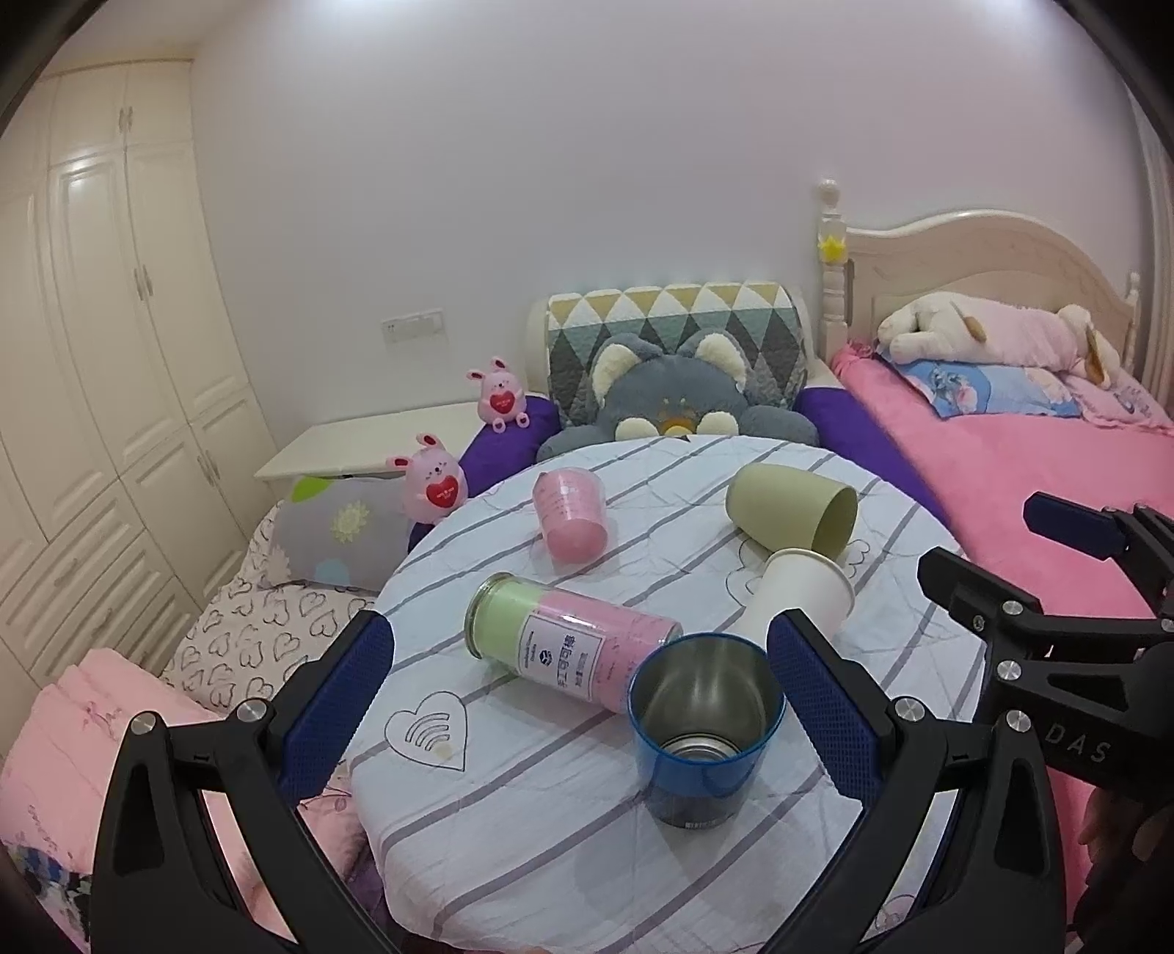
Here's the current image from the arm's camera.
in the photo, does the blue metal can-cup have to go down or up to get to the green cup near (784,508)?
Up
Moving the pink cup near (569,494) toward the green cup near (784,508): is that a move to the left or to the right in this view?
Right
Tell me whether the blue metal can-cup has to head closer to the camera or farther from the camera to reach the pink cup near (569,494).
Farther
In the image, going from the blue metal can-cup to the pink cup near (569,494), is the direction up or down?
Up
right or left: where does the white paper cup near (805,581) have to go to get to the pink cup near (569,494)?
Left
Toward the white paper cup near (805,581): does the pink cup near (569,494) go closer to the camera or farther from the camera?
Closer
Quick one: the pink cup near (569,494) wider than 0.03 metres? Return a boolean.
True
The blue metal can-cup stays put while the green cup near (784,508) is moved to it. Is that move closer to the camera or farther from the camera?
Closer
